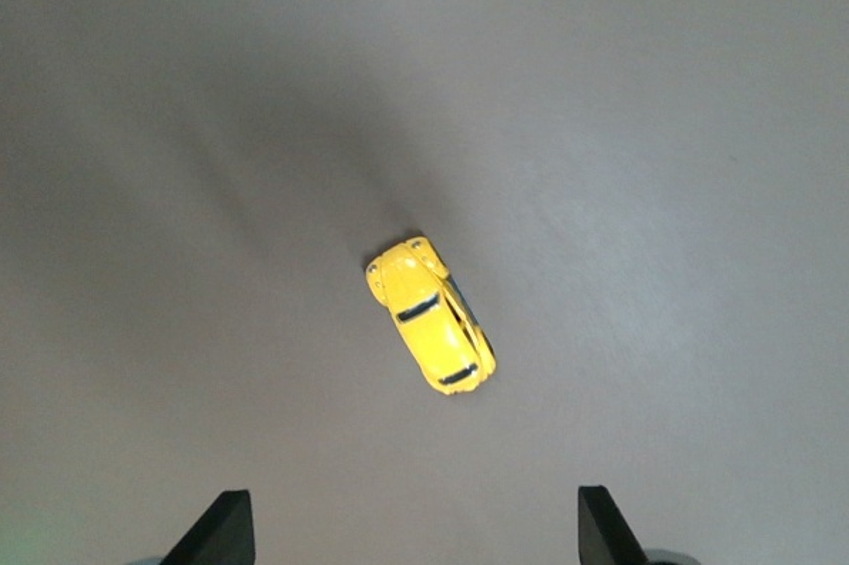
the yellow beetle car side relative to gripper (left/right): left
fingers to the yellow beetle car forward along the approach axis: 7 inches
